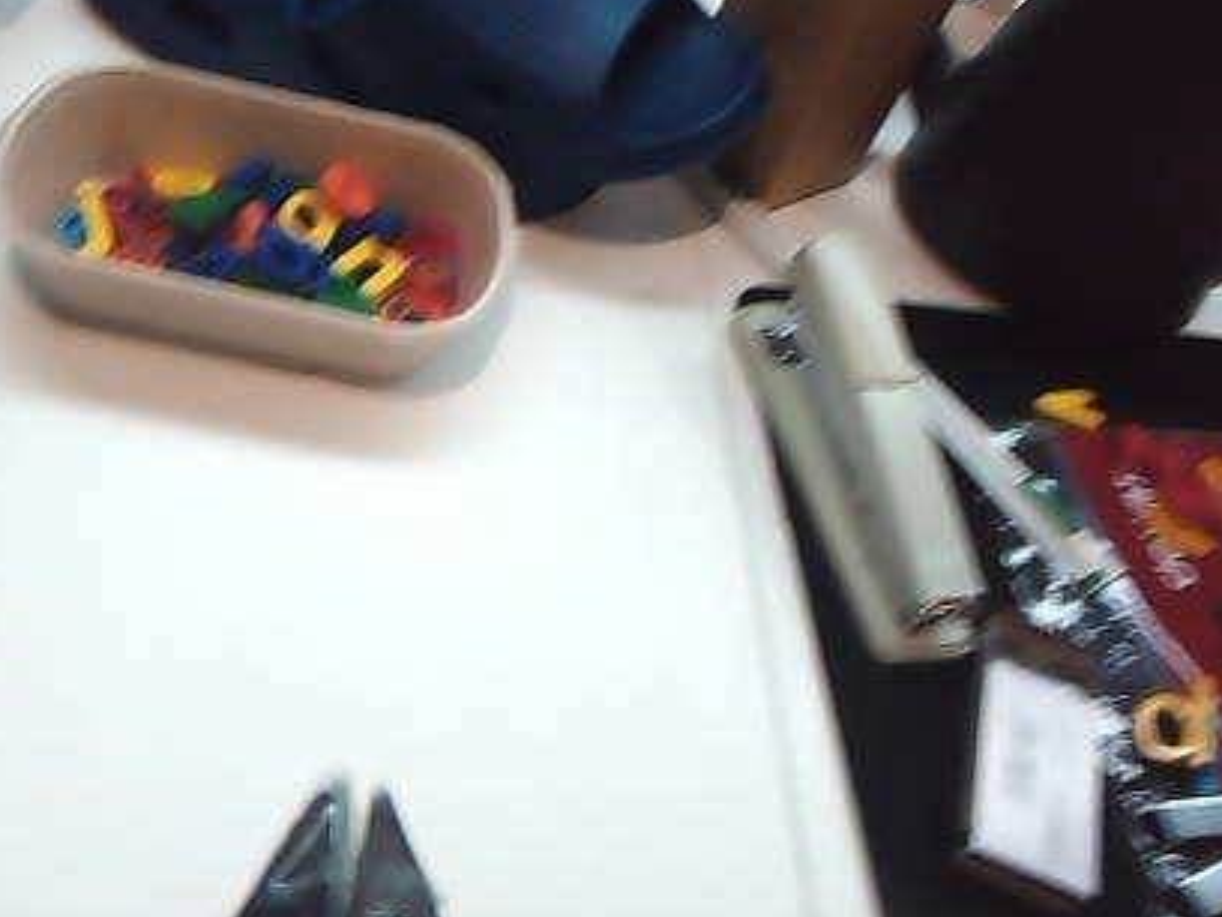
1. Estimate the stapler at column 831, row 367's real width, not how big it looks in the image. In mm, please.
53 millimeters
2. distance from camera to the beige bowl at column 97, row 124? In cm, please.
53.8 centimeters
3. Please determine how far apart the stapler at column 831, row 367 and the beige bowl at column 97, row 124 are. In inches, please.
11.8 inches
